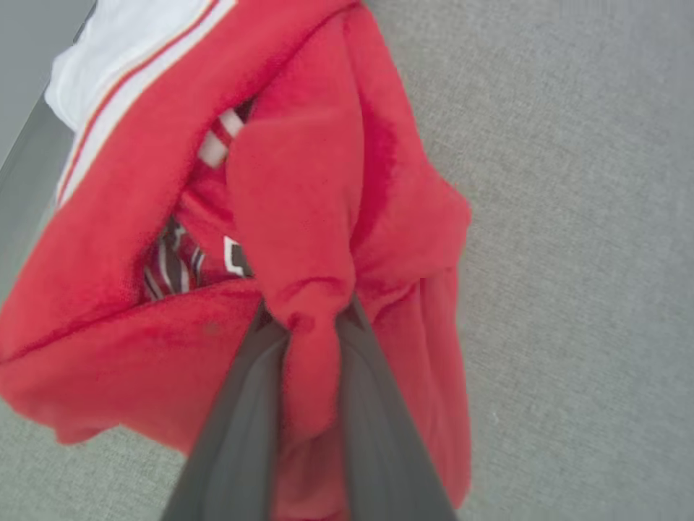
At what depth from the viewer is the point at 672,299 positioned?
170 millimetres

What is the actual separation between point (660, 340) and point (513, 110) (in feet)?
0.419

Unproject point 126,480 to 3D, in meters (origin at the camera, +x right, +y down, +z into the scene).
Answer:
(-0.101, 0.102, 0.155)

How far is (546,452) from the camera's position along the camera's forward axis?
16.4 cm

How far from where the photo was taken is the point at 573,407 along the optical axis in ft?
0.541

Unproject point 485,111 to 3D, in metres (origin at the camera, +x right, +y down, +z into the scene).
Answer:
(0.064, -0.069, 0.164)

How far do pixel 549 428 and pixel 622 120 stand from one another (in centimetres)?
15.0

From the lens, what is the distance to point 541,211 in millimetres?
165

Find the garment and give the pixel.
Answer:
[306, 188]

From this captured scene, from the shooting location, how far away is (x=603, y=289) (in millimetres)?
167

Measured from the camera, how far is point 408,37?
16.4cm

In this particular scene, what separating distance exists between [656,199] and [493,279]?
0.300ft

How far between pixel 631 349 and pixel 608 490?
6.7cm

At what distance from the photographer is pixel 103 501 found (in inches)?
6.12

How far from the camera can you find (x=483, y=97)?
16.5 cm
